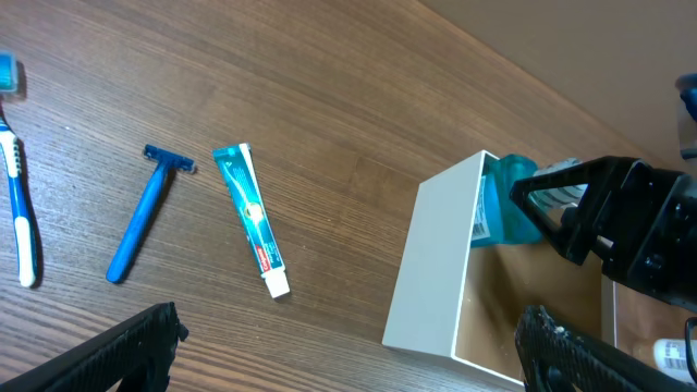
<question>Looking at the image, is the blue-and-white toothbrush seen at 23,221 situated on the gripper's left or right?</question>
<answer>Left</answer>
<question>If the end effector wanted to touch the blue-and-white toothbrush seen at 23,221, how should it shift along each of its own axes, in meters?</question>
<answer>Left by 0.229 meters, down by 0.052 meters, forward by 0.142 meters</answer>
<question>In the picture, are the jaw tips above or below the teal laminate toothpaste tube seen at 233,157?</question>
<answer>Below</answer>
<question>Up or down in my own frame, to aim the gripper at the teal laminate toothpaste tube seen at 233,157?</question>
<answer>Down</answer>
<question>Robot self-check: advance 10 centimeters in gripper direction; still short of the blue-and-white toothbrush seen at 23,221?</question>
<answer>Yes</answer>
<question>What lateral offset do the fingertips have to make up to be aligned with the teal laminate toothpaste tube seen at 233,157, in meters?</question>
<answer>Left by 0.106 meters</answer>
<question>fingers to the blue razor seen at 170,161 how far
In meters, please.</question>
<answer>0.261 meters</answer>
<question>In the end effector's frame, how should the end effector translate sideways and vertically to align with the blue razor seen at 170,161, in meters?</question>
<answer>Left by 0.151 meters, down by 0.032 meters</answer>
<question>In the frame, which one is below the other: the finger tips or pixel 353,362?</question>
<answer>Pixel 353,362</answer>
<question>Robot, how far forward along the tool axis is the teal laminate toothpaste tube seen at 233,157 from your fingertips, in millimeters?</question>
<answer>236 millimeters</answer>
